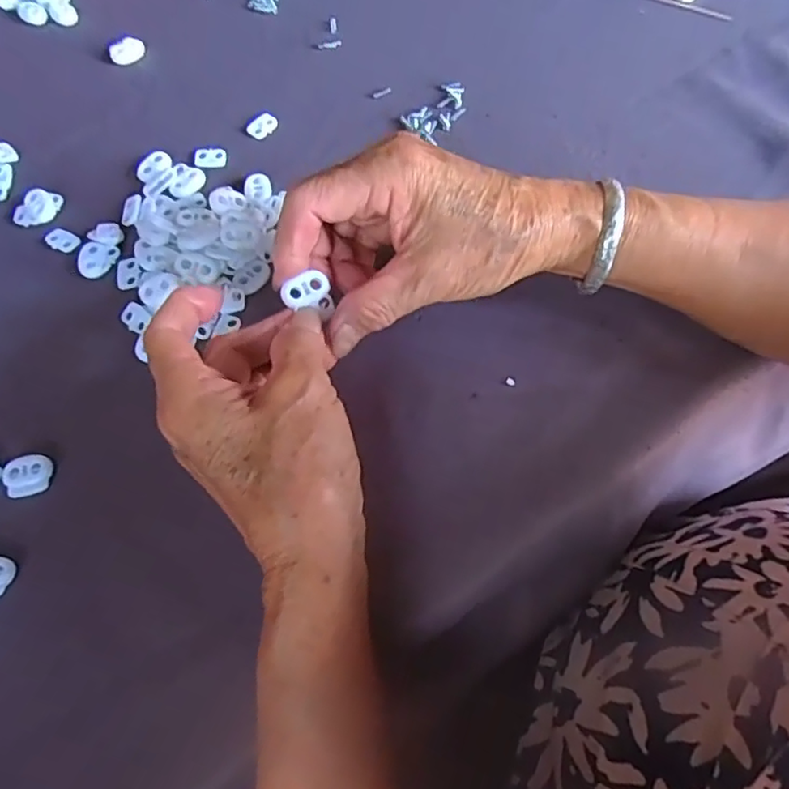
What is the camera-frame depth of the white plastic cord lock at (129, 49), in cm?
40.8
